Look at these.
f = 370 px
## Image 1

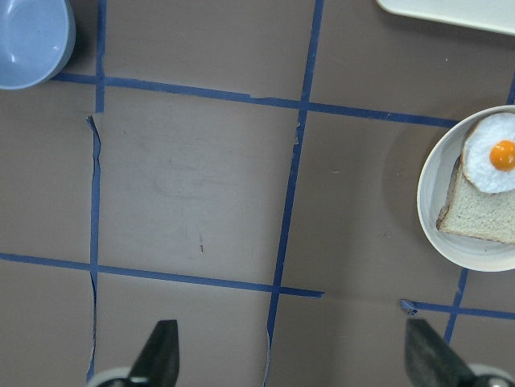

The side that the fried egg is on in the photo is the right.
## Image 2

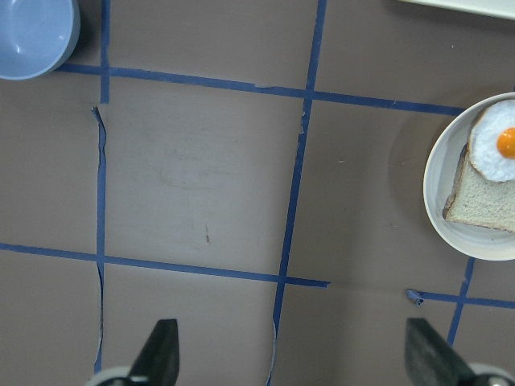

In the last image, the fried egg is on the right.
